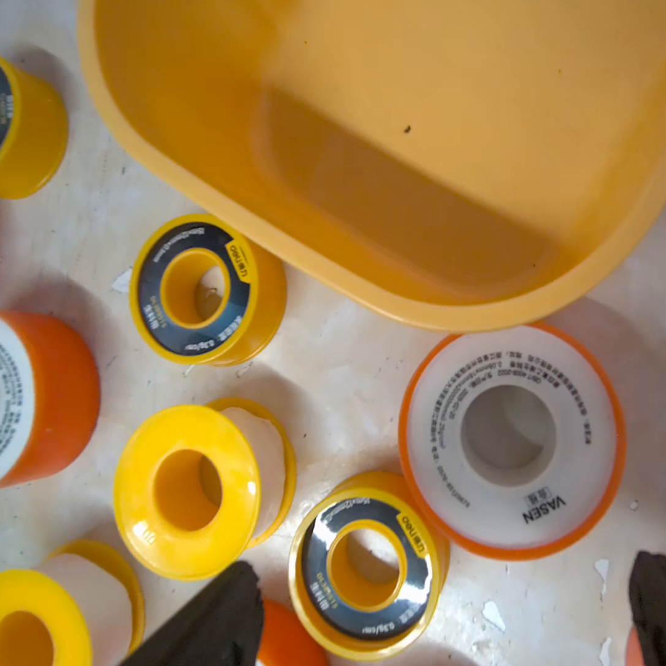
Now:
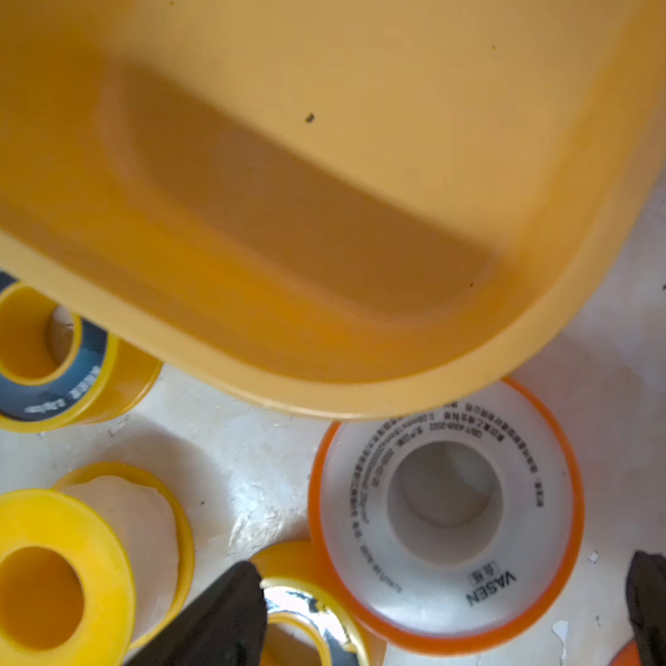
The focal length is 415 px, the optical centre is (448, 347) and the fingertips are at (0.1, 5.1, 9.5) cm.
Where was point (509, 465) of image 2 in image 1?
[562, 408]
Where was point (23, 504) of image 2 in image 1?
[183, 415]
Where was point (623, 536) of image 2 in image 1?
[660, 487]
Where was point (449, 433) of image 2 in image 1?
[513, 379]
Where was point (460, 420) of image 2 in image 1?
[523, 368]
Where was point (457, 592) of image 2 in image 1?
[515, 510]
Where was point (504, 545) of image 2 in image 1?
[556, 474]
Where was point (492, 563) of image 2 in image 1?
[545, 488]
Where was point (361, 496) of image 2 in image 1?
[440, 426]
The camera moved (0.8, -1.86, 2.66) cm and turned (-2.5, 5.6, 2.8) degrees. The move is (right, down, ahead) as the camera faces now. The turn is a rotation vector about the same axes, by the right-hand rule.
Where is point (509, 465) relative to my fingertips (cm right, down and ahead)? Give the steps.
Match in image 1: (562, 408)
Lens distortion: small
Without the rotation = (562, 408) rotated by (2.5, -5.6, -2.8) degrees = (521, 384)
Shift in y = 384 - 465 = -81 px
Pixels from centre = 384 - 347 = 37 px
Depth = (focal length * move down - pixels from centre * move ahead) / shift = (415 * (-1.86) - 37 * 2.66) / (-81) = (-771.9 - 98.42) / (-81) = -870.32 / (-81) = 10.7 cm
Right of the camera ≈ 1.6 cm
Down from the camera ≈ 2.8 cm
From the fingertips = (right, down, depth) - fingertips = (1.6, 2.8, 10.7) - (0.1, 5.1, 9.5) = (1.5, -2.3, 1.2) cm
Between the fingers? no
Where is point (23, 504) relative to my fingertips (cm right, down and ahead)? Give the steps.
Match in image 1: (183, 415)
Lens distortion: small
Without the rotation = (183, 415) rotated by (2.5, -5.6, -2.8) degrees = (128, 415)
Shift in x = 128 - 23 = 105 px
Pixels from centre = 128 - 448 = -320 px
Depth = (focal length * move right - pixels from centre * move ahead) / shift = (415 * 0.8 - (-320) * 2.66) / 105 = (332 - (-851.2)) / 105 = 1183.2 / 105 = 11.3 cm
Right of the camera ≈ -11.6 cm
Down from the camera ≈ 4.0 cm
From the fingertips = (right, down, depth) - fingertips = (-11.6, 4.0, 11.3) - (0.1, 5.1, 9.5) = (-11.7, -1.1, 1.8) cm
Between the fingers? no
